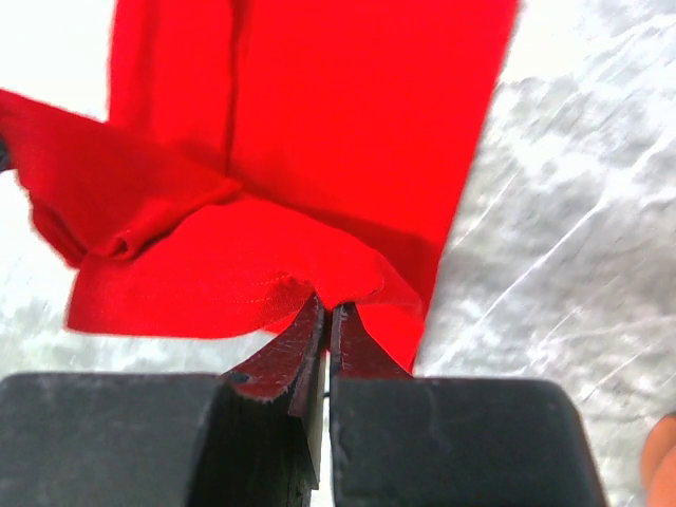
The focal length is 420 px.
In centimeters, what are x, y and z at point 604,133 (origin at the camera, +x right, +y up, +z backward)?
(12.9, 5.9, -20.5)

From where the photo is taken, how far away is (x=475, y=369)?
247 mm

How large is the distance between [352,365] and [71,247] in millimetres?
143

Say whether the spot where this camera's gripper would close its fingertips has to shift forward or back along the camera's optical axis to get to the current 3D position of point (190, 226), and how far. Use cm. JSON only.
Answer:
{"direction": "forward", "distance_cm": 2.8}

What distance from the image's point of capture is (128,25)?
23.3 cm

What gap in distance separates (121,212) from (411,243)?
0.143 m

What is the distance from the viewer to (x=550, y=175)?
215mm

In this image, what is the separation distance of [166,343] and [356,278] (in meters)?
0.206

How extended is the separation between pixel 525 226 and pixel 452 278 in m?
0.048

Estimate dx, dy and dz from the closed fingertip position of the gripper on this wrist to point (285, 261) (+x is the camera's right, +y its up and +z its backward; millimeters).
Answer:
(-17, 15, -5)

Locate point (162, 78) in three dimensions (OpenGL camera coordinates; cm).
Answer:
(-10.6, 10.0, -23.7)

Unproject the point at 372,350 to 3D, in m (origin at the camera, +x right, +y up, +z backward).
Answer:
(0.006, -0.022, -0.092)

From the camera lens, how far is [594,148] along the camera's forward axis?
0.682ft

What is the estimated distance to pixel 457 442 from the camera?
30 millimetres

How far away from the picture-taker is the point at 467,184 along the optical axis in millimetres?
224

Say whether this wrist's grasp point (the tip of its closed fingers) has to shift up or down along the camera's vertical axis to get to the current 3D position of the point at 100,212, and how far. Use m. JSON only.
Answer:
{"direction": "up", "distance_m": 0.034}

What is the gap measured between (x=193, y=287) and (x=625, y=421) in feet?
0.811

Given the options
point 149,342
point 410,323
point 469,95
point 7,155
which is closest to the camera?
point 7,155

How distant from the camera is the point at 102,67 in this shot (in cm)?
25.1

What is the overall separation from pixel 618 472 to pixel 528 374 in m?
0.081

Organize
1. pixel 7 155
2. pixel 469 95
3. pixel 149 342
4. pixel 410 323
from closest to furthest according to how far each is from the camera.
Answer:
pixel 7 155, pixel 469 95, pixel 410 323, pixel 149 342

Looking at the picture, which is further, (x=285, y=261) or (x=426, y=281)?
(x=426, y=281)

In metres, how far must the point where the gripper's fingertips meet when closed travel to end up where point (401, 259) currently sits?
0.094

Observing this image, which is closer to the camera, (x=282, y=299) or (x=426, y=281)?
(x=282, y=299)

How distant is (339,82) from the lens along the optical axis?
220 mm

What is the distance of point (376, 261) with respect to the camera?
5.86 inches

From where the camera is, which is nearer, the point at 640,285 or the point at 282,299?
the point at 282,299
